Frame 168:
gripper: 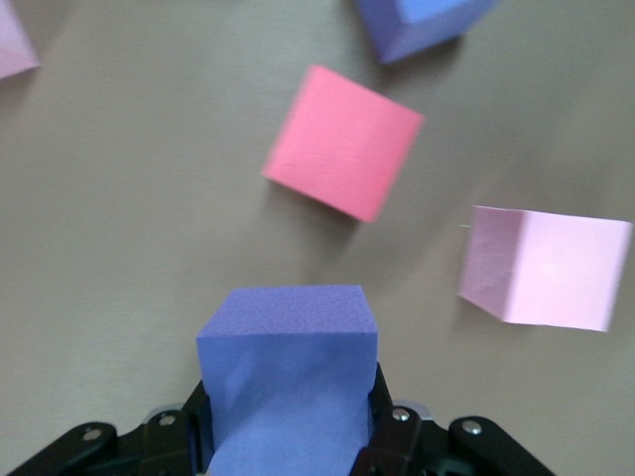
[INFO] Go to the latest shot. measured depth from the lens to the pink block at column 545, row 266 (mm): 208
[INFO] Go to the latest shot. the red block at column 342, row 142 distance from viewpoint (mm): 191
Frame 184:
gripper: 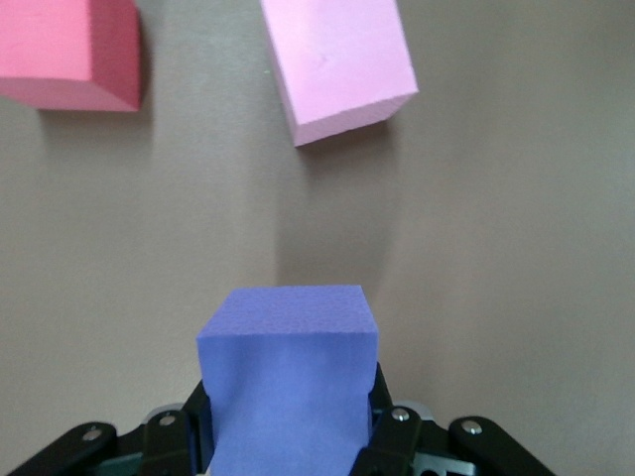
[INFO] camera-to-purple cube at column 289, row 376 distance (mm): 127
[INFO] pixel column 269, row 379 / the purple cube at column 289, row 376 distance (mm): 7
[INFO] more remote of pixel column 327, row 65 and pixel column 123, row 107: pixel column 123, row 107
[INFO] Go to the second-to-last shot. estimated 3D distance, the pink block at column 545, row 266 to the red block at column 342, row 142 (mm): 129
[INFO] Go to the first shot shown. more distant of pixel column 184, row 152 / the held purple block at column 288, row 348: pixel column 184, row 152
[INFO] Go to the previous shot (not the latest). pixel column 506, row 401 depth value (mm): 281
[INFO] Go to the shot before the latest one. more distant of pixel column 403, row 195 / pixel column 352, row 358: pixel column 403, row 195
